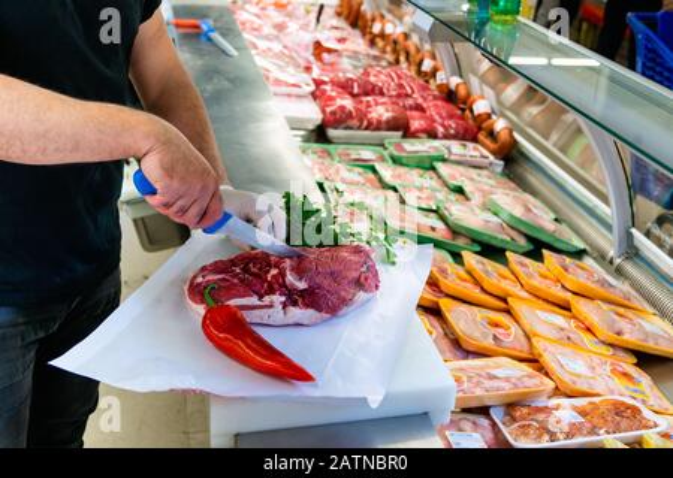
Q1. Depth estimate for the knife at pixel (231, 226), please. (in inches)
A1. 43.3 in

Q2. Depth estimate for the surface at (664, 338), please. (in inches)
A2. 55.3 in

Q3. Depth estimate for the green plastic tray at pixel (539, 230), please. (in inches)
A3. 65.6 in

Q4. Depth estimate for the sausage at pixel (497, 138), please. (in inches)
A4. 79.5 in

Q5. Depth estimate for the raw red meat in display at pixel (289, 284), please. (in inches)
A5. 44.6 in

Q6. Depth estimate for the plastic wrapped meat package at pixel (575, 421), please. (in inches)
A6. 49.2 in

